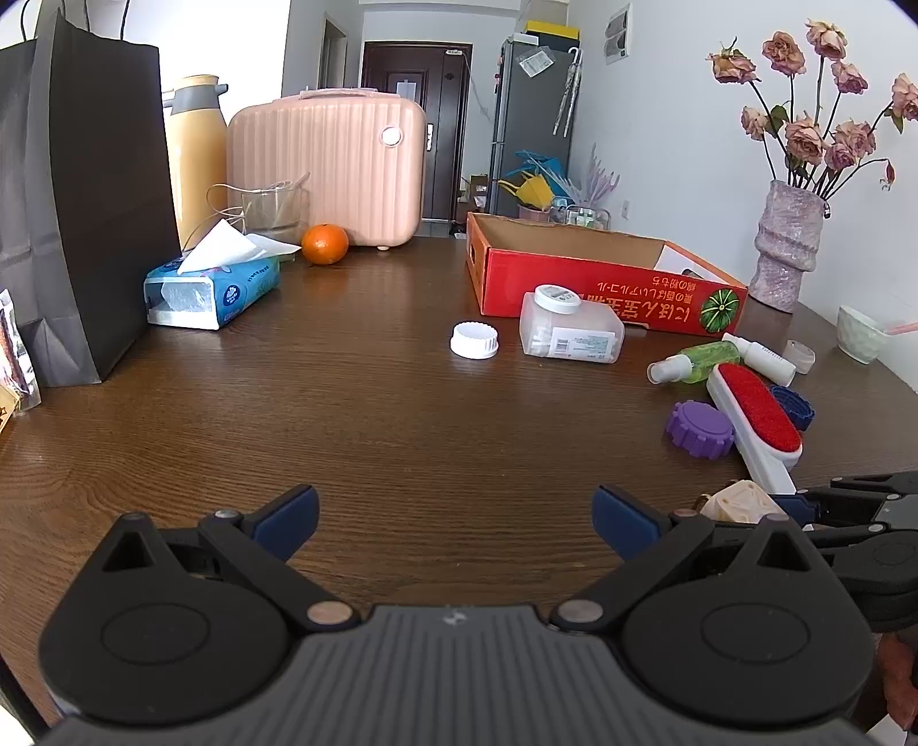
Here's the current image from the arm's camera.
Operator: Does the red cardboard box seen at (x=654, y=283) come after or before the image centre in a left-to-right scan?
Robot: after
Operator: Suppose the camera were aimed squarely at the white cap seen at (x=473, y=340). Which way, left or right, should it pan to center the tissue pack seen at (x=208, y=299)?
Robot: left
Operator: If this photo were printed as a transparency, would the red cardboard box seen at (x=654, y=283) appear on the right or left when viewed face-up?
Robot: right
